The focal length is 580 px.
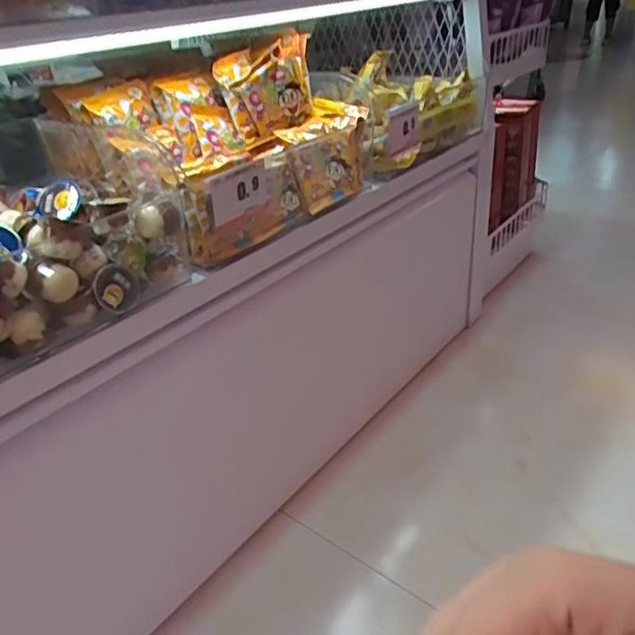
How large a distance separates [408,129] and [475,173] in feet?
0.785

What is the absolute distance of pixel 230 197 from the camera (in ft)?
1.990

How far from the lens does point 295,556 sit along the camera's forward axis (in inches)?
29.88

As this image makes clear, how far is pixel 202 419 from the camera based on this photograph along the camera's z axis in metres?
0.761

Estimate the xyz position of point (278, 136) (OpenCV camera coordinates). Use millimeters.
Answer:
(-47, -222, 710)

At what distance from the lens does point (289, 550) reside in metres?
0.762

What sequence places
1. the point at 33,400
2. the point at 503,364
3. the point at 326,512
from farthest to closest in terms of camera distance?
the point at 503,364 → the point at 326,512 → the point at 33,400

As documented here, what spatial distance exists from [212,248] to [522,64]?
2.594 ft

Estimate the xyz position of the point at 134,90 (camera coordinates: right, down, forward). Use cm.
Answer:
(-21.0, -25.9, 66.3)

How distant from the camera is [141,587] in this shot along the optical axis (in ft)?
2.369

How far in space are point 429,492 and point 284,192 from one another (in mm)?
474

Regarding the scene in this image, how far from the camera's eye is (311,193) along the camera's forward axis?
28.60 inches

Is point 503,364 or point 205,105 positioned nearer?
point 205,105

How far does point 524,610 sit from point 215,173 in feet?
1.682

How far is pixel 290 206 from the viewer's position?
0.706 m

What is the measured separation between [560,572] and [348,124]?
665 mm

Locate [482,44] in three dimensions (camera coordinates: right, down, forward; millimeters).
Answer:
(291, -482, 1024)

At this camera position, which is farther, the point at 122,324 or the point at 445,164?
the point at 445,164

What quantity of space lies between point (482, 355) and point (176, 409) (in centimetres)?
59.6

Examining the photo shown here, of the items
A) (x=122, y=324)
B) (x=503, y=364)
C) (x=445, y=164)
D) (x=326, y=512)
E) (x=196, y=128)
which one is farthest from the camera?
(x=503, y=364)

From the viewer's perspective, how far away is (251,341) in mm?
775

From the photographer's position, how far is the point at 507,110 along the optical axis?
1.223 meters

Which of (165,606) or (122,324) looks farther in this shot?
(165,606)
